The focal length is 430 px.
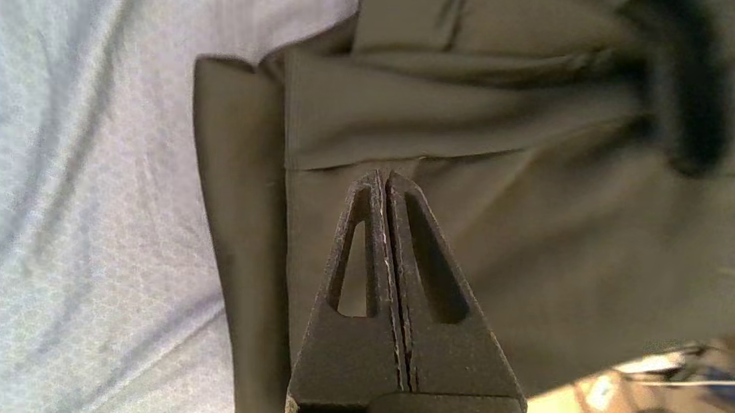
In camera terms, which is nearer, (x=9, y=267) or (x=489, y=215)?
(x=9, y=267)

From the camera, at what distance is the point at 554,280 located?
0.313m

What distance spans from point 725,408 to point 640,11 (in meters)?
1.324

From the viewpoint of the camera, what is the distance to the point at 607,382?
113.6 cm

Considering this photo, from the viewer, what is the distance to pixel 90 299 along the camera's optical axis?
0.248 metres

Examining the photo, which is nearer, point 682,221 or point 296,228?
point 296,228

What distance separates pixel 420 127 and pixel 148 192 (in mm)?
167

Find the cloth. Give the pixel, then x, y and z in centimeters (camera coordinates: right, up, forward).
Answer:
(551, 222), at (13.0, -1.1, 31.3)

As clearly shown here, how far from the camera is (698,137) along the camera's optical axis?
31.5 cm

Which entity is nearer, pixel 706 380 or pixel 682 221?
pixel 682 221

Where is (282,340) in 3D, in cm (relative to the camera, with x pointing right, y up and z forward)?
(-4.8, -7.5, 23.8)

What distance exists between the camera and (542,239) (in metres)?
0.311

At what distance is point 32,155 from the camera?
0.755 feet

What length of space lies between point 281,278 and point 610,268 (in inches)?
9.51

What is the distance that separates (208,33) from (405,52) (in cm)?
12.1

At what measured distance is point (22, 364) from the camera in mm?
242

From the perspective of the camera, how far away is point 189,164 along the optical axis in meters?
0.261

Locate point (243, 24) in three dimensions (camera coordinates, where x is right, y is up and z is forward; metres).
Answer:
(-0.078, 0.115, 0.265)
